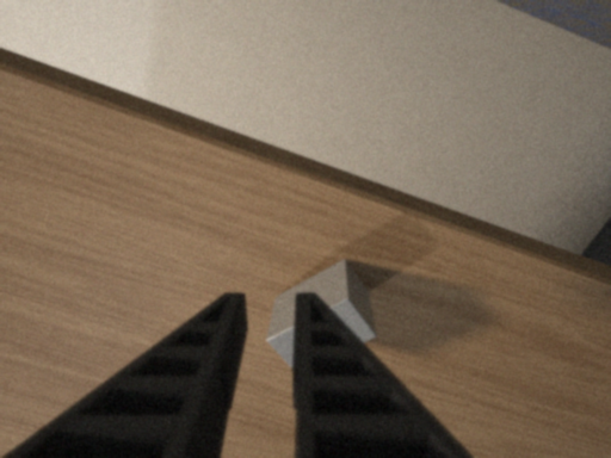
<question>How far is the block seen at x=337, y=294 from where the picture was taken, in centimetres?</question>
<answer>15.4 centimetres</answer>
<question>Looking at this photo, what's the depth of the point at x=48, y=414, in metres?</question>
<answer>0.238 metres</answer>
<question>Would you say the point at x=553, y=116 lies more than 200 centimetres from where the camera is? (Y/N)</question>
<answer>N</answer>
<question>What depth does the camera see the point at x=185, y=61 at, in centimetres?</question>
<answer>85.1 centimetres</answer>
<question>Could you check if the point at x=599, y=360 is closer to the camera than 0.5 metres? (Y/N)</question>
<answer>Y</answer>
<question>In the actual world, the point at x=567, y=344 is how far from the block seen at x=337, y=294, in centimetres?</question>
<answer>13.4 centimetres</answer>
